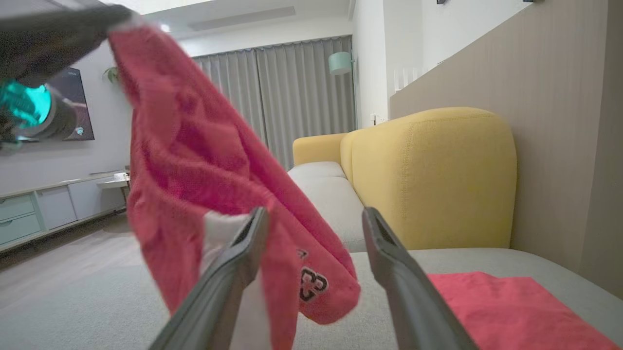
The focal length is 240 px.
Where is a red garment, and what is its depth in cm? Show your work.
Pixel: (206, 169)
Endpoints: (140, 242), (265, 146)
Apparent size = √((265 - 140)² + (242 - 146)²) = 158 px
Real size ≈ 9.1 cm
Distance from the camera = focal length · real size / apparent size = 240 · 9.1 / 158 = 13.8 cm
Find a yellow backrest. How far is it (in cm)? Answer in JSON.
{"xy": [431, 171], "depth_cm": 58.9}
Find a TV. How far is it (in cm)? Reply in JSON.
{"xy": [65, 81], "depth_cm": 215.9}
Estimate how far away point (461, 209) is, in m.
0.60
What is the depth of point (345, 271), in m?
0.15
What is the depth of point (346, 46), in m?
3.53
